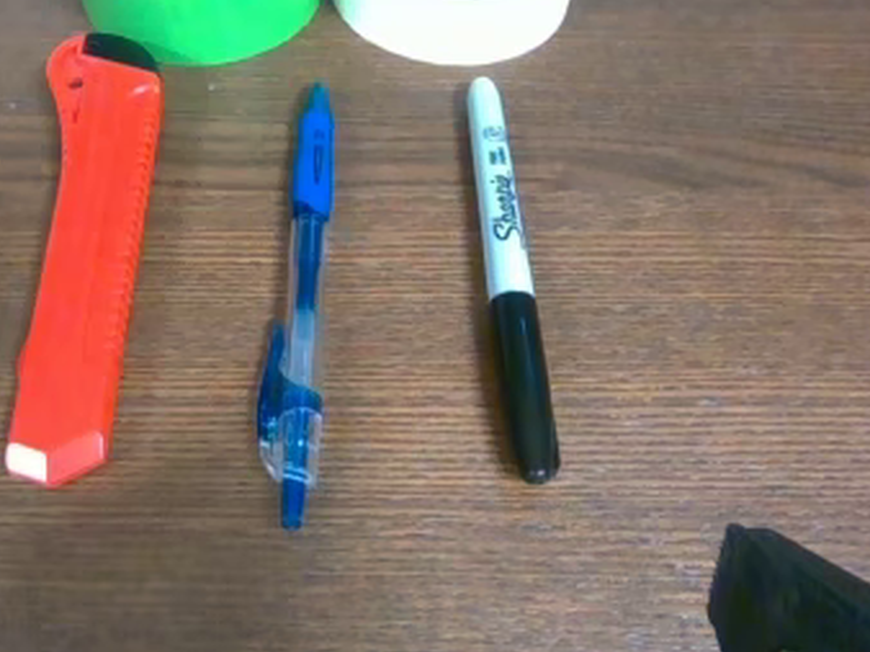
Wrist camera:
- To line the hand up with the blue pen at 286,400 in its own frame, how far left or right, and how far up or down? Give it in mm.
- Left 9 millimeters and down 47 millimeters
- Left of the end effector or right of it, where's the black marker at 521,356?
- Right
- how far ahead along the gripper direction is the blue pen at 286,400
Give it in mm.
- Approximately 103 millimeters
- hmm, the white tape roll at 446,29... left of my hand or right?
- Right
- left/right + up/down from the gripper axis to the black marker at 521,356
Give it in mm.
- Right 50 millimeters and down 40 millimeters
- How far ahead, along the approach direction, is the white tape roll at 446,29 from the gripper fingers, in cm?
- Approximately 21.3 centimeters
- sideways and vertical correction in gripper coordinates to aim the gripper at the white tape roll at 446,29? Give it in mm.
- Right 40 millimeters and up 25 millimeters
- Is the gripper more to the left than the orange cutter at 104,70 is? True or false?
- False
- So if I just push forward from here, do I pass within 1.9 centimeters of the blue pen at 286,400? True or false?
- False
